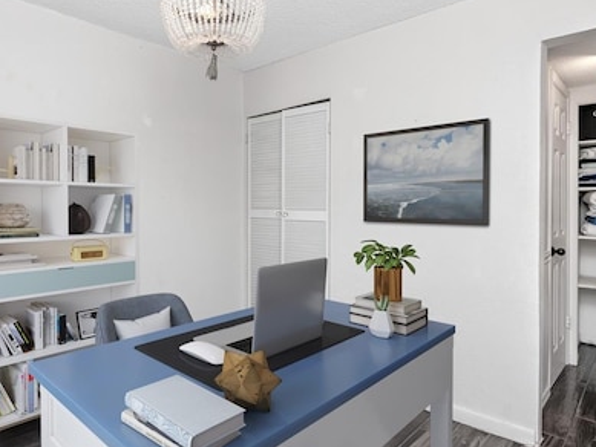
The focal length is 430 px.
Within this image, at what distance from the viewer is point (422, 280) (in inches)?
116

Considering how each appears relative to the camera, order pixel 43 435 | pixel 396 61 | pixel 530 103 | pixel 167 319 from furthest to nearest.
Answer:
1. pixel 396 61
2. pixel 530 103
3. pixel 167 319
4. pixel 43 435

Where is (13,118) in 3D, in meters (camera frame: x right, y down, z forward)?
(-1.52, -0.56, 2.20)

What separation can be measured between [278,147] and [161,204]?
3.59 ft

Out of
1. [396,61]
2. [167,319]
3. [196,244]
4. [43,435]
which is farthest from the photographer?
[196,244]

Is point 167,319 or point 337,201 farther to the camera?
point 337,201

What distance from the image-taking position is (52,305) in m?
2.73

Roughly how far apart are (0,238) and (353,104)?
7.96 ft

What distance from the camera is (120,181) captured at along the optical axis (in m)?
3.02

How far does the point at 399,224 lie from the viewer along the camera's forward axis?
303 centimetres

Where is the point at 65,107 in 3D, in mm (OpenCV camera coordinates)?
(-1551, -769, 2764)

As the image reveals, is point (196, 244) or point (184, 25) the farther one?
point (196, 244)

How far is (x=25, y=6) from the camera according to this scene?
8.36 feet

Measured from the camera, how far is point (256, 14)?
1.54 m

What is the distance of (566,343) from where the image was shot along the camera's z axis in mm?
3721

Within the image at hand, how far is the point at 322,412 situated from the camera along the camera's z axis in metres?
1.12

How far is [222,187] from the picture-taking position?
12.6 ft

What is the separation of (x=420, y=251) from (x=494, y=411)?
40.3 inches

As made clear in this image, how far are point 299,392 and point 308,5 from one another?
239 centimetres

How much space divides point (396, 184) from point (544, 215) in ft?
2.90

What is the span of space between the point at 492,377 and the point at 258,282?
2050 millimetres

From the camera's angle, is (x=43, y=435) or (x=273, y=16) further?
(x=273, y=16)

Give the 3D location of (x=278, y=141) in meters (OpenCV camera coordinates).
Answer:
(-0.18, -0.71, 3.72)
